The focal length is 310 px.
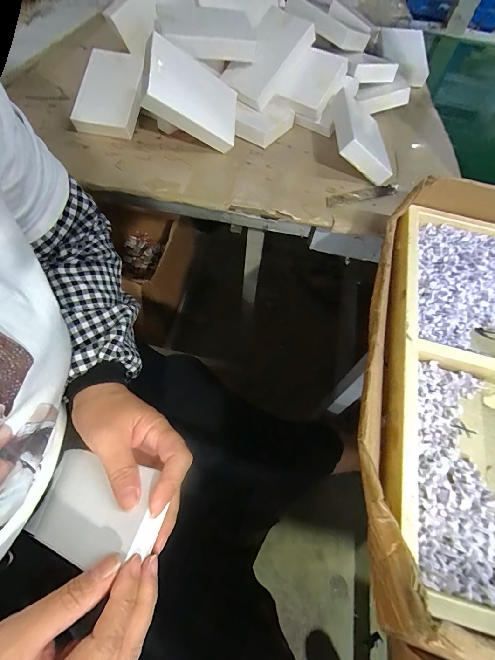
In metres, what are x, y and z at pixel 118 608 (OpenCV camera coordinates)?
(-0.075, 0.162, 0.181)

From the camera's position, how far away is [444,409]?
9.09 inches

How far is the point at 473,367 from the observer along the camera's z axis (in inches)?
9.42

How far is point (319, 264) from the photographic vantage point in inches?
47.97

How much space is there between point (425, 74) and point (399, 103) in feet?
0.470

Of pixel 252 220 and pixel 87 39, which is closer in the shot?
pixel 252 220

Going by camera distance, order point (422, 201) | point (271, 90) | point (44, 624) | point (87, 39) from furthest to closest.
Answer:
point (87, 39) > point (271, 90) > point (422, 201) > point (44, 624)

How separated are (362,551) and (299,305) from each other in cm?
85.4

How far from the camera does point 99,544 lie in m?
0.218

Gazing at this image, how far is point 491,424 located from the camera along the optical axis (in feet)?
0.768

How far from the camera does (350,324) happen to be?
1.269m

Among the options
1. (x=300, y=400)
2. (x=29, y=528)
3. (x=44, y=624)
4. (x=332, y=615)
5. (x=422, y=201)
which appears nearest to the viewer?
(x=44, y=624)

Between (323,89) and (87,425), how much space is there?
46.0cm

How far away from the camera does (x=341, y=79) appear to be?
1.357ft

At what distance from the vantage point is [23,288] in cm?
20.9

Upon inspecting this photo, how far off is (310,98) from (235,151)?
114mm

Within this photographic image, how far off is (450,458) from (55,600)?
26.1 cm

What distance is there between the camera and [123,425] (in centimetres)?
23.6

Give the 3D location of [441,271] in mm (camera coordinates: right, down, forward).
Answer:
(175, -53, 281)

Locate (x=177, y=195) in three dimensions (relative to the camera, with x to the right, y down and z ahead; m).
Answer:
(-0.079, -0.152, 0.351)

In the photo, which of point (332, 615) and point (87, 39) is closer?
point (87, 39)

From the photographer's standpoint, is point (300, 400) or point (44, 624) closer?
point (44, 624)

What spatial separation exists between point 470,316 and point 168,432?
0.891 feet
